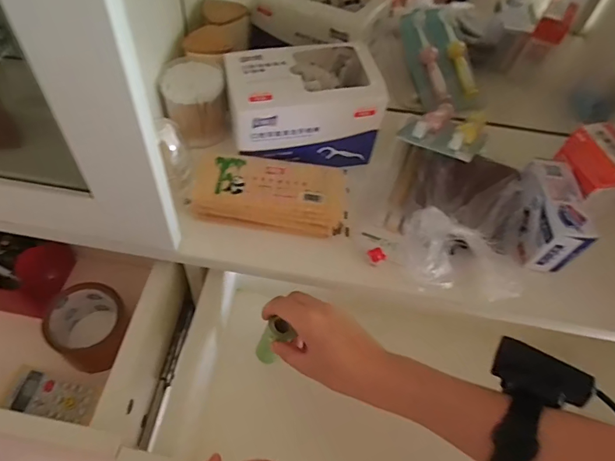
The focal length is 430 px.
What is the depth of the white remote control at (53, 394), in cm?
47.8
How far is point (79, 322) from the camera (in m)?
0.50
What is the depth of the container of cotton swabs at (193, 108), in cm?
50.8
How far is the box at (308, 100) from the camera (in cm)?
48.8
